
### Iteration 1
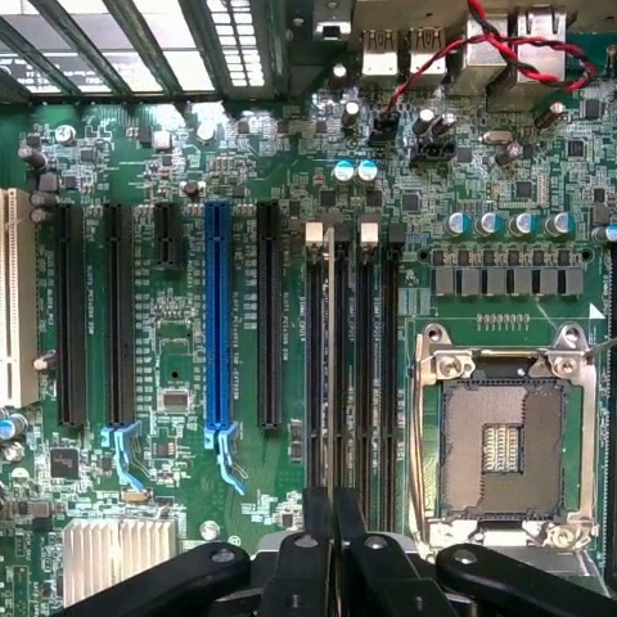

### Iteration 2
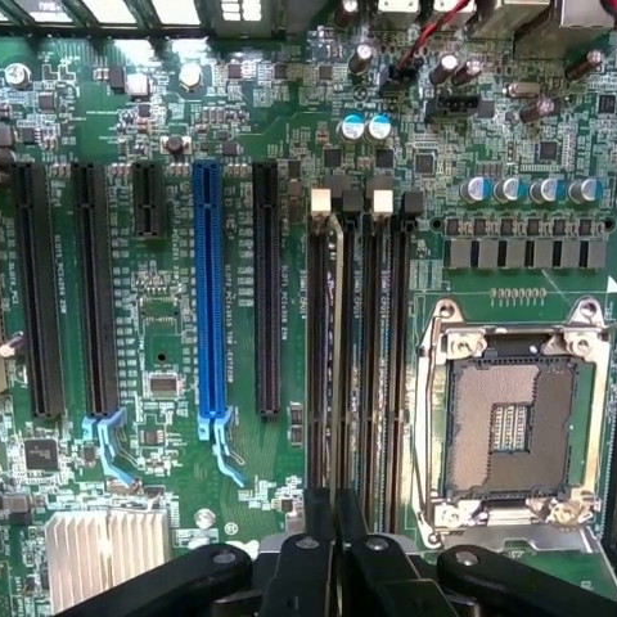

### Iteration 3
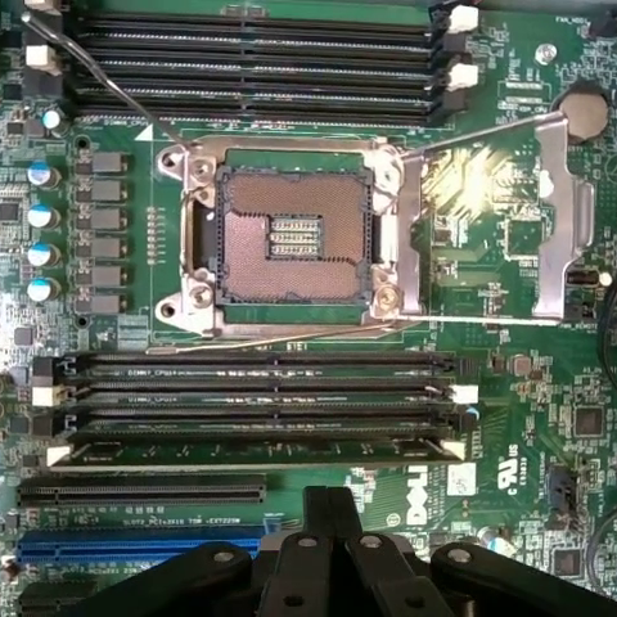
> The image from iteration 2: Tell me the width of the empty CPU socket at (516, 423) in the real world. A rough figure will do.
Roughly 2 inches.
